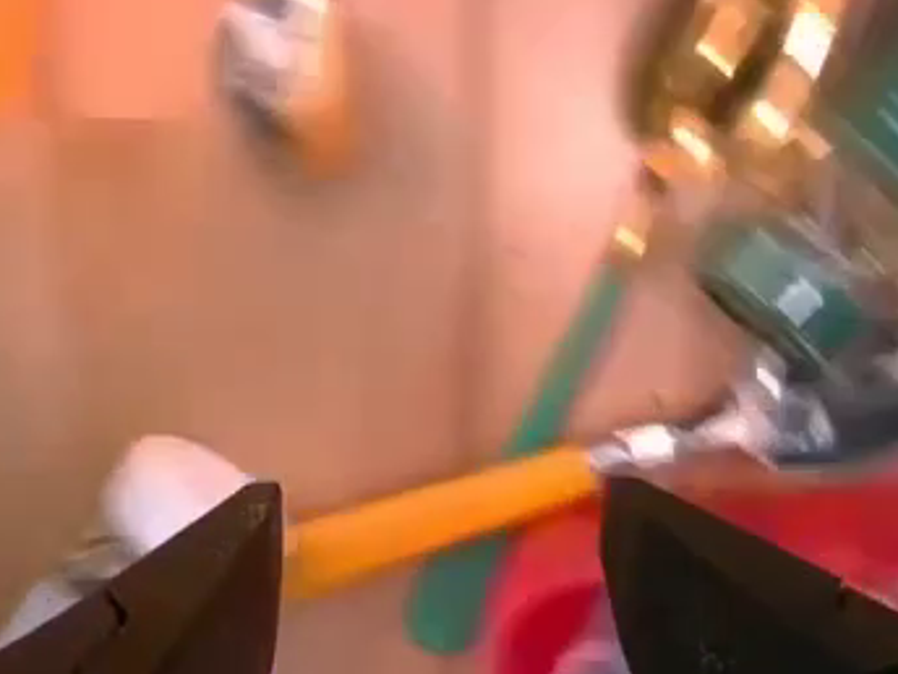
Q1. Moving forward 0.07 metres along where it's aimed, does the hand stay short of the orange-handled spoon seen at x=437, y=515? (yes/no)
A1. Yes

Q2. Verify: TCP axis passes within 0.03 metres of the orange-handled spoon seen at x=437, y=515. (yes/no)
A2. No

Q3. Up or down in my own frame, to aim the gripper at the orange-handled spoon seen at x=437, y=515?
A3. Down

